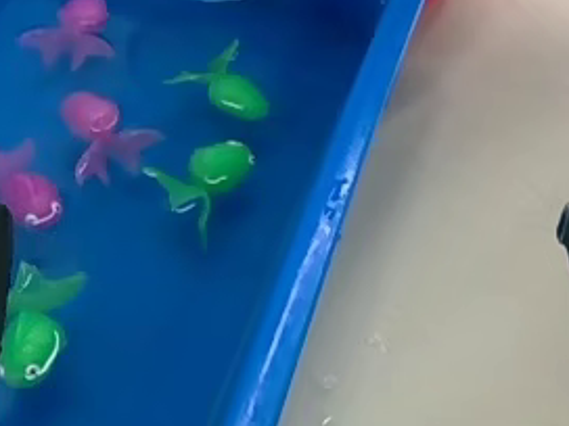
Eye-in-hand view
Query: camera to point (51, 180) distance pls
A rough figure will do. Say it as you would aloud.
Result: twenty-seven centimetres
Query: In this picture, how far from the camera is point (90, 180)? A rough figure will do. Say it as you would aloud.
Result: twenty-seven centimetres
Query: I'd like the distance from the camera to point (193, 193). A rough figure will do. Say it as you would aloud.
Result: twenty-seven centimetres
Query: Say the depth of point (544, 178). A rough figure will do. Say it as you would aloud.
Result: thirty-three centimetres
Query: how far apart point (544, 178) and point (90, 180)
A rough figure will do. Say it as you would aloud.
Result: seventeen centimetres
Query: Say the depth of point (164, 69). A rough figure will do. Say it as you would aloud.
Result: thirty-one centimetres
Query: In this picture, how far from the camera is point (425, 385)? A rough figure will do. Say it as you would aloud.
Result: twenty-five centimetres
